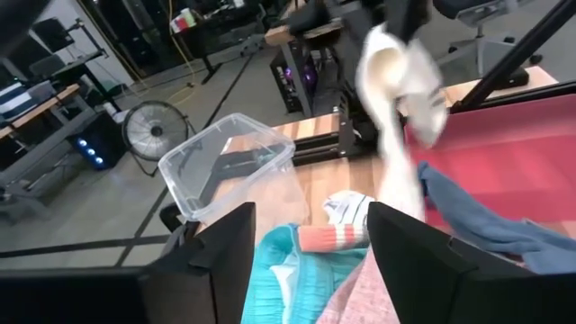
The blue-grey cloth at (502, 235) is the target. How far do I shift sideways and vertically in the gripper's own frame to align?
Move the gripper 8.9 in right and 5.0 in down.

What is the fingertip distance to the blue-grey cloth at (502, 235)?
About 12.4 in straight-line.

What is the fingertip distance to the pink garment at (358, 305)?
About 8.2 in straight-line.

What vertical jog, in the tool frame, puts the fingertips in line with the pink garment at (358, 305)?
The TCP, moving up or down in the gripper's own frame to center on the pink garment at (358, 305), needs to go 6.4 in down.

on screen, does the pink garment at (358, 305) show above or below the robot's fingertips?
In the frame, the pink garment at (358, 305) is below the robot's fingertips.

